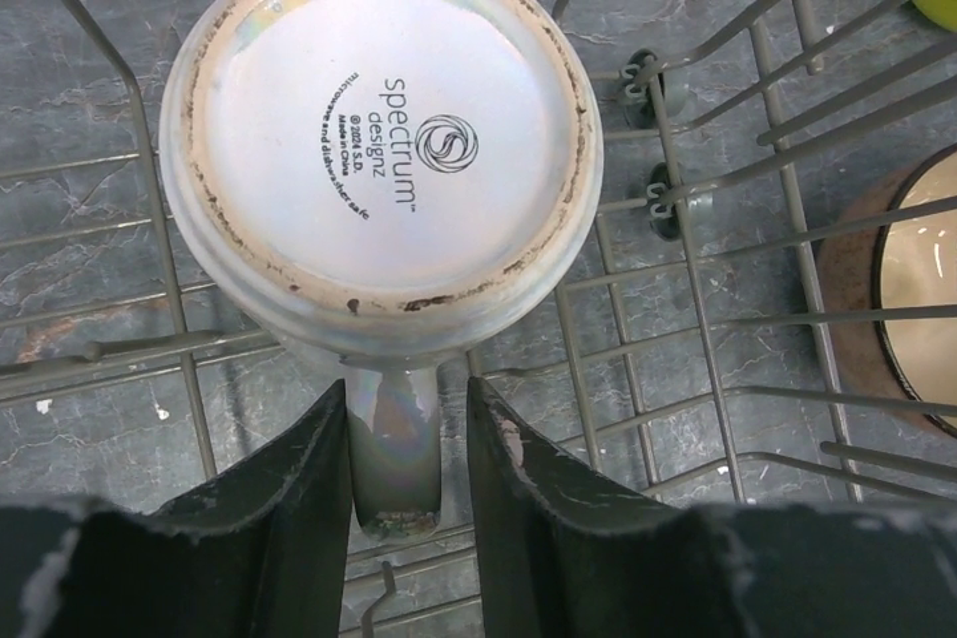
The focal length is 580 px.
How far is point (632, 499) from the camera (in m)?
0.076
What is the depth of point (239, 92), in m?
0.103
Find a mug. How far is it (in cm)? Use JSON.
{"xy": [379, 126], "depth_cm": 10.7}
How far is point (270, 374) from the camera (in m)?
0.253
